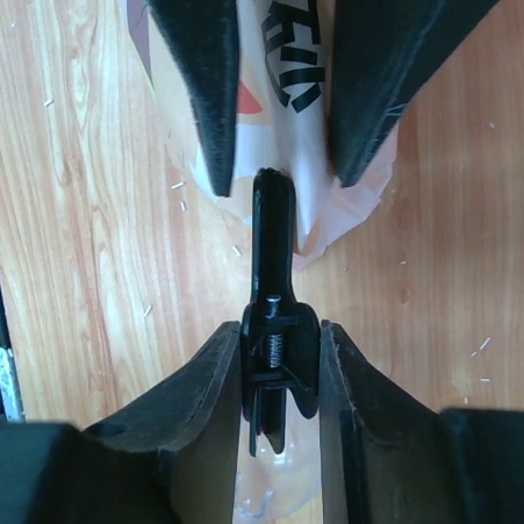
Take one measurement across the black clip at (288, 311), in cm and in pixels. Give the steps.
True size: about 2.0 cm
Endpoints: (245, 311), (314, 311)
Size in the image = 314 - 245 = 69 px
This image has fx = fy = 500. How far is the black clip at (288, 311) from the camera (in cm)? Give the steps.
Distance from the camera = focal length * true size / size in the image = 500 * 2.0 / 69 = 14.5 cm
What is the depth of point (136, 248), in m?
0.314
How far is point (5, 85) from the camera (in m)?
0.303
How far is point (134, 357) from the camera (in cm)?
32.7
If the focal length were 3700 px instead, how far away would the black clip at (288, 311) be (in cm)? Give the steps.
Distance from the camera = focal length * true size / size in the image = 3700 * 2.0 / 69 = 107.2 cm
